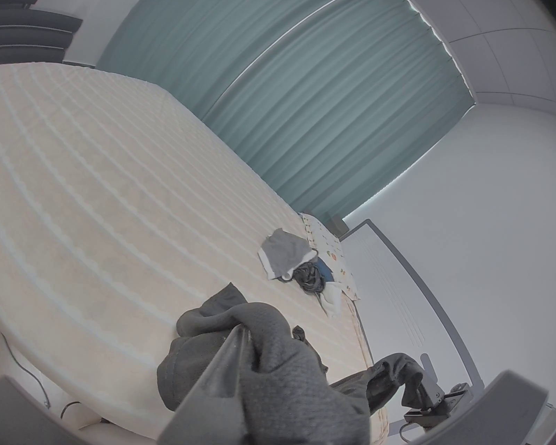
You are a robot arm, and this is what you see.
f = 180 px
<question>Where along the depth axis is the spot at (117, 348), counting from the camera? Reply in plain English.</question>
<answer>Roughly 14.7 cm.</answer>
<question>What margin of depth does the spot at (310, 248) have over the spot at (204, 227)? Reply in plain English.</question>
<answer>Around 20.5 cm deeper.</answer>
<question>is the spot at (291, 181) further away than 400 cm from cam
(yes/no)</question>
<answer>No</answer>
